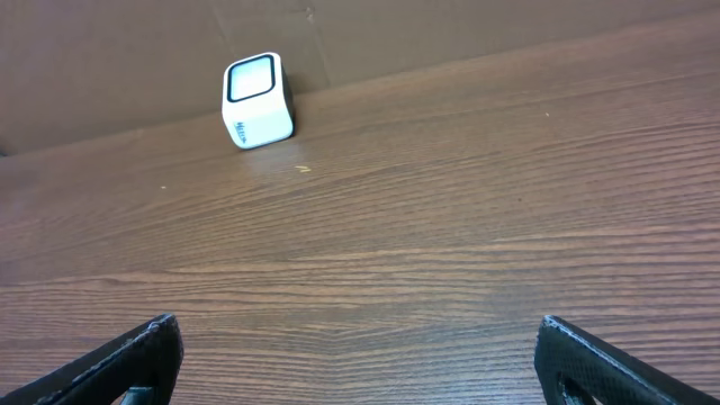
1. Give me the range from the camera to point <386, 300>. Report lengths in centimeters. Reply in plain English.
The depth of point <386, 300> is 27.8 centimeters.
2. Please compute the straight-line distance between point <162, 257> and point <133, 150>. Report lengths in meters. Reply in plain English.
The straight-line distance between point <162, 257> and point <133, 150> is 0.352 meters.
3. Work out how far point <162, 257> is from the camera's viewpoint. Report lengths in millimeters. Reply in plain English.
In camera coordinates, point <162, 257> has a depth of 390 millimeters.
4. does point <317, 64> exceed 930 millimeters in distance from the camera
no
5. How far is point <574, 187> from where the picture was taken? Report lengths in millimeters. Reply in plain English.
The estimated depth of point <574, 187> from the camera is 311 millimeters.
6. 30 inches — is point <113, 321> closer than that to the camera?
yes
